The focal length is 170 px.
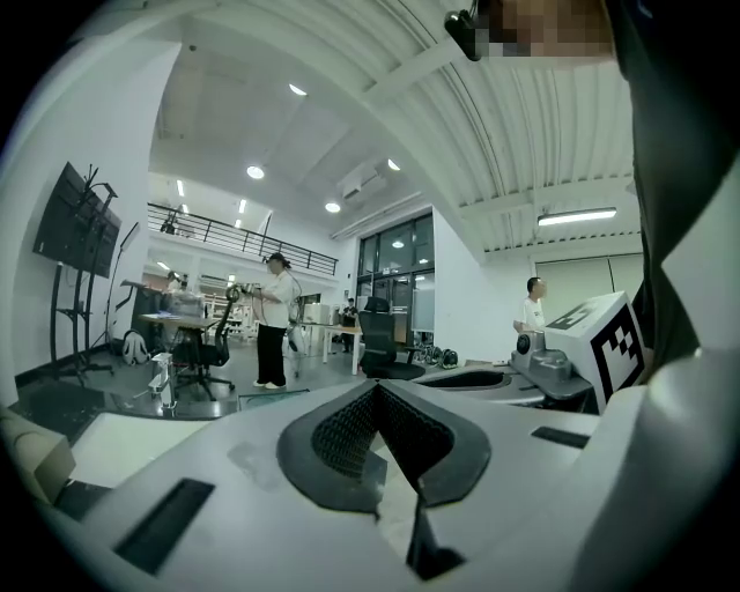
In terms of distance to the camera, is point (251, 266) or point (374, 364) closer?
point (374, 364)

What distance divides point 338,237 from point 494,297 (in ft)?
21.229

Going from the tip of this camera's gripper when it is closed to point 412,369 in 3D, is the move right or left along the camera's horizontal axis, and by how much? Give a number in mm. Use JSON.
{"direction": "right", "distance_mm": 366}

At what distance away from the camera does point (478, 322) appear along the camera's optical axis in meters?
3.616

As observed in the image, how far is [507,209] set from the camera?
1847 millimetres

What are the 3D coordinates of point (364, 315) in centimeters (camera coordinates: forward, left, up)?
(193.2, 9.5, -21.3)

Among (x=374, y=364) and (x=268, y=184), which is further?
(x=268, y=184)

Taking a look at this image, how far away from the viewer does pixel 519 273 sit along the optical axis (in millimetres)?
3125

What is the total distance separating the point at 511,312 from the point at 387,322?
2972 millimetres

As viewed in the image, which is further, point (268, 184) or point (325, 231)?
point (325, 231)

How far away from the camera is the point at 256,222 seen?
7.059 m

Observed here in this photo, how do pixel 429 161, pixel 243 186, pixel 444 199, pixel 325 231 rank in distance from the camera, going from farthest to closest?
pixel 325 231 > pixel 243 186 > pixel 444 199 > pixel 429 161

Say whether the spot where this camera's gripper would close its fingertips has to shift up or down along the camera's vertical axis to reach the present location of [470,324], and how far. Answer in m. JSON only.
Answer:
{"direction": "down", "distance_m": 0.604}

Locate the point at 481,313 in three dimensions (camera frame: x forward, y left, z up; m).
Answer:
(3.590, -2.452, -0.408)

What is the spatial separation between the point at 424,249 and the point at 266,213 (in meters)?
6.721

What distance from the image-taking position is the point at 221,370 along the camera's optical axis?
190.7cm

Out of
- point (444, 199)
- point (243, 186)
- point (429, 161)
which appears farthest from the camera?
point (243, 186)

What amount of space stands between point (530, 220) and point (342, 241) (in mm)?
6857

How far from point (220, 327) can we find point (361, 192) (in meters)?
5.605

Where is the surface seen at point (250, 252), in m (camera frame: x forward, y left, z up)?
(5.180, 4.211, 1.488)

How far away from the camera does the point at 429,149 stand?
1431mm

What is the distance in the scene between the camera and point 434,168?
1.562 m

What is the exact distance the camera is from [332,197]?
6.033m

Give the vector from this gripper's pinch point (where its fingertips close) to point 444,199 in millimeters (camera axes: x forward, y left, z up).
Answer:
(1739, -841, 1208)

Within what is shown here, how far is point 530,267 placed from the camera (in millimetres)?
2991

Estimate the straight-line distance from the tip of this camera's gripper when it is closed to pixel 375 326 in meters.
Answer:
1.866

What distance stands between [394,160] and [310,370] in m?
3.138
